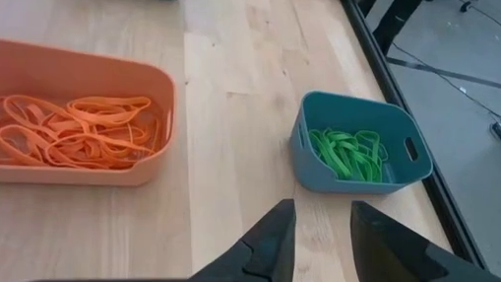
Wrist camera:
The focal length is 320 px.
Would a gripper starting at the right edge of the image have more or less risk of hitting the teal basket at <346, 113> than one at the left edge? More.
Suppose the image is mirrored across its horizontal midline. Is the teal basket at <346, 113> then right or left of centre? Right.
